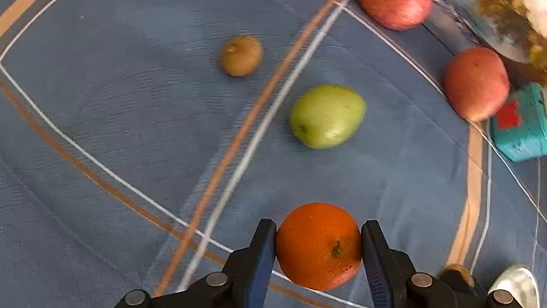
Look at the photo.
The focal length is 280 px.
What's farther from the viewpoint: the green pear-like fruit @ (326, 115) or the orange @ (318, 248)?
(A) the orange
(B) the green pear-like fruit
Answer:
(B) the green pear-like fruit
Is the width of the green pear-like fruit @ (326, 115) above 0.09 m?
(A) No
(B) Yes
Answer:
(A) No
